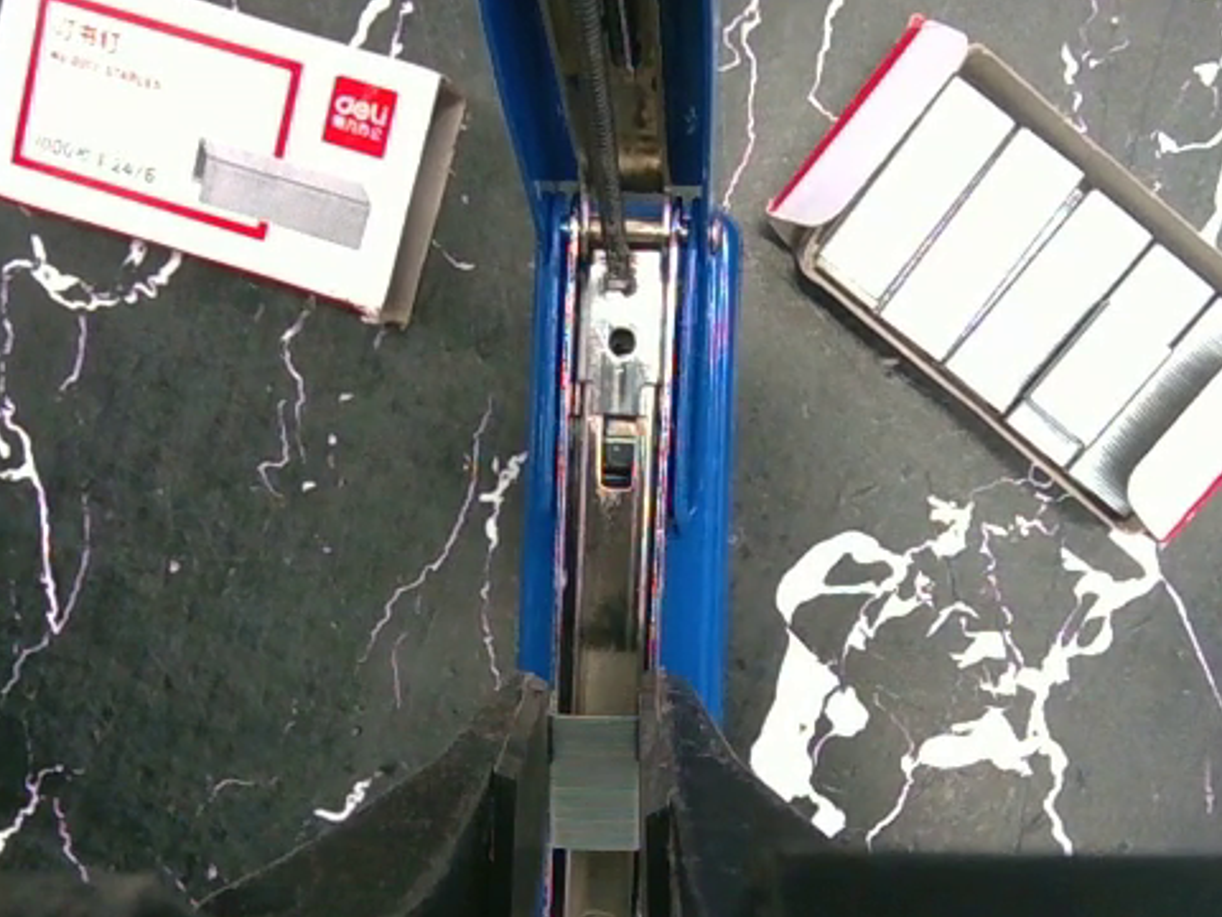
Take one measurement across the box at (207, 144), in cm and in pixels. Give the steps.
True span ≈ 3.5 cm
Edge pixels: (176, 245), (247, 16)
Span in pixels = √((247 - 176)² + (245 - 16)²) = 240 px
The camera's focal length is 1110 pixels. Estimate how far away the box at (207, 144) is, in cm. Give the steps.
Depth = focal length × true span / span in pixels = 1110 × 3.5 / 240 = 16.2 cm
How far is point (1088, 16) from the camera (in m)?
0.168
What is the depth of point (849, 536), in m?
0.185
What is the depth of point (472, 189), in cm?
18.0
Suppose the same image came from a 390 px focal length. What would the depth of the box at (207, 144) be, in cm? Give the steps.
Depth = focal length × true span / span in pixels = 390 × 3.5 / 240 = 5.7 cm
